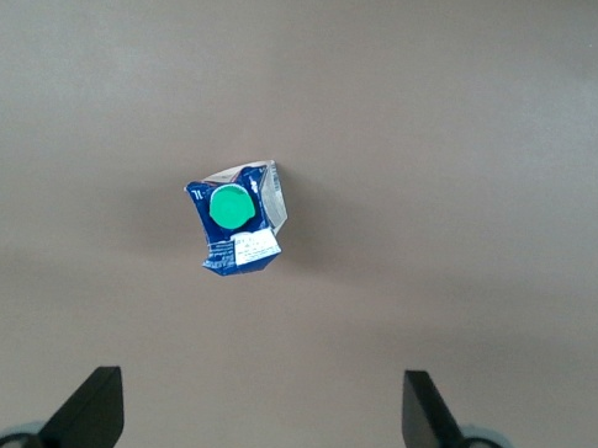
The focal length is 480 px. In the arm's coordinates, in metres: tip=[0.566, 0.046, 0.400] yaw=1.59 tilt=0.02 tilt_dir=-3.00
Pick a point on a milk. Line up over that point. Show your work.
Milk: pixel (237, 220)
Spot straight below the gripper: (287, 226)
Gap right in the picture ≈ -0.034 m
Gap up in the picture ≈ 0.031 m
Picture right, in the arm's axes = (cos(yaw), sin(yaw)) = (cos(1.59), sin(1.59)) = (-0.019, 1.000)
Picture up, in the arm's axes = (-sin(yaw), cos(yaw)) = (-1.000, -0.019)
Move = gap right × picture right + gap up × picture up = -0.034 × (-0.019, 1.000) + 0.031 × (-1.000, -0.019) = (-0.030, -0.035) m
Goal = tip + move = (0.566, 0.046) + (-0.030, -0.035) = (0.536, 0.011) m
Length of the move = √((-0.030)² + (-0.035)²) = 0.046 m
Lined up to begin with (within 0.02 m)? 0.046 ≥ 0.02, so no
